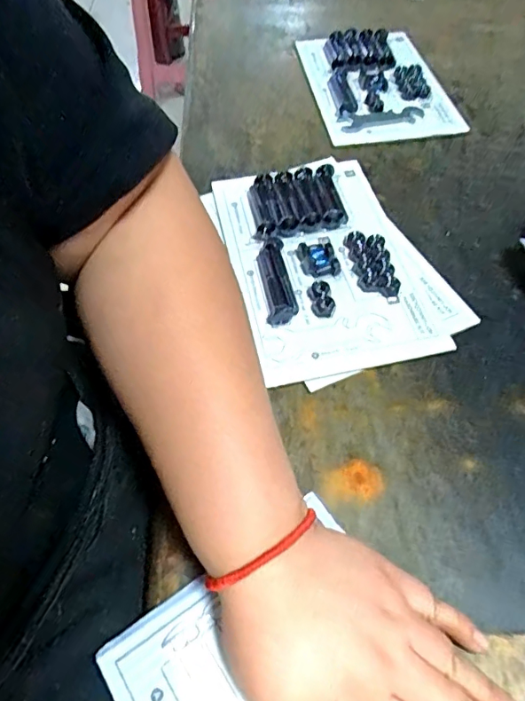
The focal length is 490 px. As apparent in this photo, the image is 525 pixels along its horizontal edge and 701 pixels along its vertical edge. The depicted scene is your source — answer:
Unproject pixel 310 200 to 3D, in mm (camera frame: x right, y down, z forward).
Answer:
(45, -139, 460)

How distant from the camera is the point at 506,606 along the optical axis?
0.917 feet

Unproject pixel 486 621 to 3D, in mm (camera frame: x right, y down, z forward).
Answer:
(125, 151, 276)

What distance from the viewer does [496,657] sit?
26.6 centimetres

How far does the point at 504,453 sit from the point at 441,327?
106 millimetres

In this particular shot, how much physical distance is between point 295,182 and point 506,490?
1.053 ft

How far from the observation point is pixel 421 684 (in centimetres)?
23.7

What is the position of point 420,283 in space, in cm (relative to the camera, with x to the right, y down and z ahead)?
(13.3, -5.6, 41.6)

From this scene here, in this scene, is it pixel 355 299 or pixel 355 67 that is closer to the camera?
pixel 355 299

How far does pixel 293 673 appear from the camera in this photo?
0.23 m

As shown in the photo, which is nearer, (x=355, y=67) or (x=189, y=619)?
(x=189, y=619)

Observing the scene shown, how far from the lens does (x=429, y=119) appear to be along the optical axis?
0.56 m

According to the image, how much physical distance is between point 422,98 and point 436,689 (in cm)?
57.4

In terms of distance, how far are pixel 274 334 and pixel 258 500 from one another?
0.16 meters

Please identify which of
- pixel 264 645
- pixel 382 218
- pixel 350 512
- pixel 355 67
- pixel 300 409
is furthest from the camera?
pixel 355 67

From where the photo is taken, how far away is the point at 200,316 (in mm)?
260

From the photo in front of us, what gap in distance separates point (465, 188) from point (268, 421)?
0.35 meters

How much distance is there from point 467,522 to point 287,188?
32.6 centimetres

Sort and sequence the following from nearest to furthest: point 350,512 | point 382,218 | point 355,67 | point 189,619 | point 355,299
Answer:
point 189,619 < point 350,512 < point 355,299 < point 382,218 < point 355,67

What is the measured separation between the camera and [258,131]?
0.55 meters

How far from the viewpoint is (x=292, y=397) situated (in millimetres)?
363

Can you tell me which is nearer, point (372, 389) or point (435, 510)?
point (435, 510)

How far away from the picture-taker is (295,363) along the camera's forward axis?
37.2cm
